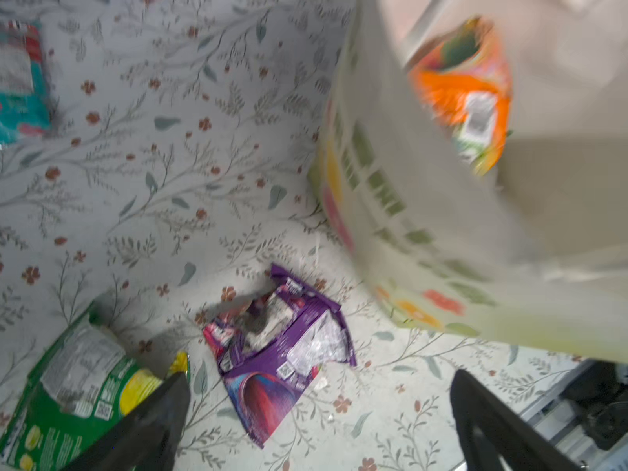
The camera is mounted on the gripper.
Along the image's horizontal, which way should someone push the purple packet at (272,339) to move it toward the teal packet at (13,94), left or right? Answer in JSON. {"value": "left"}
In a horizontally flipped copy of this photo, which side would the teal packet at (13,94) be on compared with the purple packet at (272,339), right or left? Answer in JSON. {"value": "right"}
